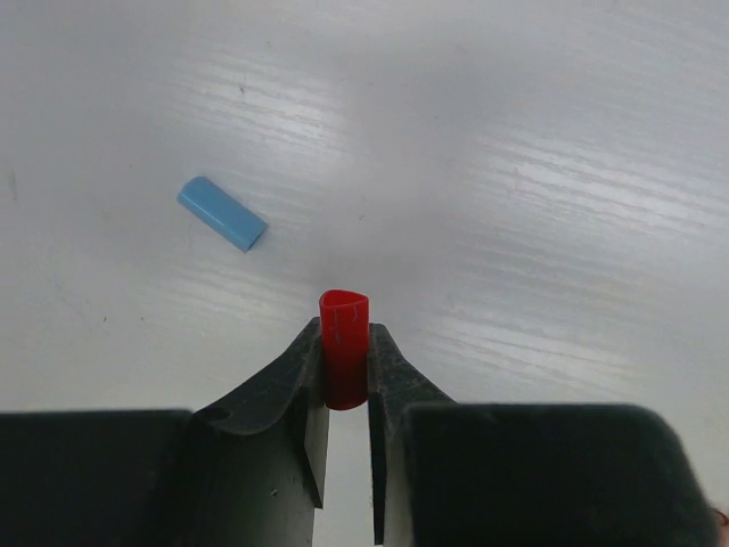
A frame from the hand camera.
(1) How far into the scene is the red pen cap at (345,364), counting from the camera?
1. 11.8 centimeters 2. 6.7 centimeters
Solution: 1
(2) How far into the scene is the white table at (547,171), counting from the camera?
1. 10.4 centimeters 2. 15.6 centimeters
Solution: 2
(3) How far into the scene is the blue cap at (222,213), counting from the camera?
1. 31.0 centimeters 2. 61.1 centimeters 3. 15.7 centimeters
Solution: 3
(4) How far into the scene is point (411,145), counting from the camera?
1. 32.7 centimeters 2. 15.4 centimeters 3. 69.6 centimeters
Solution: 2
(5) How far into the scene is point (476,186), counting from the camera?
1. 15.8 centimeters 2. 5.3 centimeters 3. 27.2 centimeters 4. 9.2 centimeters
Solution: 1
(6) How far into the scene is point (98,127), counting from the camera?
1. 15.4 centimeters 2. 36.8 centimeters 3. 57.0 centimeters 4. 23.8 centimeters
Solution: 1
